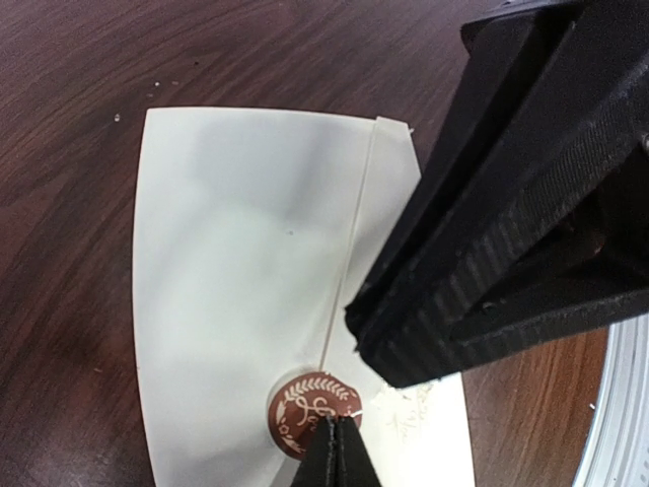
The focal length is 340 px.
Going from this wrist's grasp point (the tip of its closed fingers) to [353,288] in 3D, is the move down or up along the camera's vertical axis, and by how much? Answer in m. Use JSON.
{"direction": "up", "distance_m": 0.041}

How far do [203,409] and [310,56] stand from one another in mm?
155

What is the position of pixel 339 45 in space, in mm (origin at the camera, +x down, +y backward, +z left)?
(-109, -157, -3)

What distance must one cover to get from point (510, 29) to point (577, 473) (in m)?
0.206

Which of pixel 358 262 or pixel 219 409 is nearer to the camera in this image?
pixel 219 409

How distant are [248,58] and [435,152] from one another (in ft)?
0.377

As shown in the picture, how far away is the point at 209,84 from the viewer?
0.122 metres

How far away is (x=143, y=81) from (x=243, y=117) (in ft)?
0.154

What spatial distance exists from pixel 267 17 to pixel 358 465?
0.632 ft

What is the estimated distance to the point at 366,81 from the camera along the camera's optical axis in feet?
0.502

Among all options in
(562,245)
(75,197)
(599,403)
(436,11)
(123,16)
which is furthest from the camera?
(436,11)

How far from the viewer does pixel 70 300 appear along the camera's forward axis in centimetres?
8.2

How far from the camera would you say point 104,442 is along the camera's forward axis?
2.88 inches

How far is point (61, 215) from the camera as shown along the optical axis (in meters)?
0.087

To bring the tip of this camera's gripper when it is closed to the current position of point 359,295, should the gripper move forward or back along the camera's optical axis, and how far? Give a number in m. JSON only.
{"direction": "back", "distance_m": 0.030}

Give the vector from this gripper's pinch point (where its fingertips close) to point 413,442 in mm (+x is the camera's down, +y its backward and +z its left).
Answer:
(13, -11, -27)

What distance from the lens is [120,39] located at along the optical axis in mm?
114

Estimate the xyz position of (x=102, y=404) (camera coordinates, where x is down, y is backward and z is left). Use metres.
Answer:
(0.043, -0.077, 0.067)

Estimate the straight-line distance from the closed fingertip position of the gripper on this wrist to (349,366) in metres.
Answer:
0.021

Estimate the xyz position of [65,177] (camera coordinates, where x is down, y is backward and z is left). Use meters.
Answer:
(-0.027, -0.091, 0.093)

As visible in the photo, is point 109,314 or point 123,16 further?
point 123,16

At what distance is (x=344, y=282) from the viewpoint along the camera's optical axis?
11.5 centimetres

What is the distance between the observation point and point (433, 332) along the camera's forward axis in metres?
0.053

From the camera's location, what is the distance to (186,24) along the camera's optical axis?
128 millimetres

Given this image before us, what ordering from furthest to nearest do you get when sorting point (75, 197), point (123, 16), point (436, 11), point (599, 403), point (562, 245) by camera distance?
point (436, 11)
point (599, 403)
point (123, 16)
point (75, 197)
point (562, 245)

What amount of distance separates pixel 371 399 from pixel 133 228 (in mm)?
95

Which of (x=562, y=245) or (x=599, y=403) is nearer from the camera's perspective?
(x=562, y=245)
